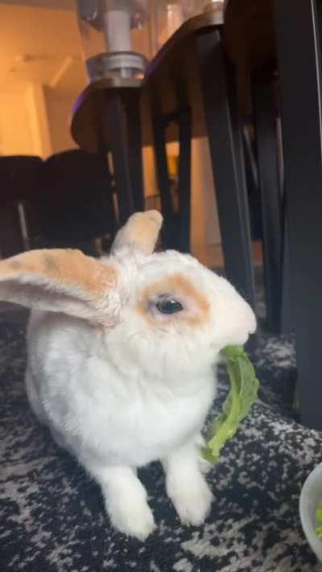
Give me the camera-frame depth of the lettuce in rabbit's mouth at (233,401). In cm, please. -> 57.5
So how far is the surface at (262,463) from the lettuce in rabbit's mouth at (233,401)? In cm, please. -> 9.6
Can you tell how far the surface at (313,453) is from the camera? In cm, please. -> 64.2
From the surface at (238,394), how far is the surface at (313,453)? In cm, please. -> 11.1
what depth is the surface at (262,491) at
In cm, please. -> 60.8
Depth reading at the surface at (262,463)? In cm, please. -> 64.1
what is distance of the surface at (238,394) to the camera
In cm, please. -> 57.9
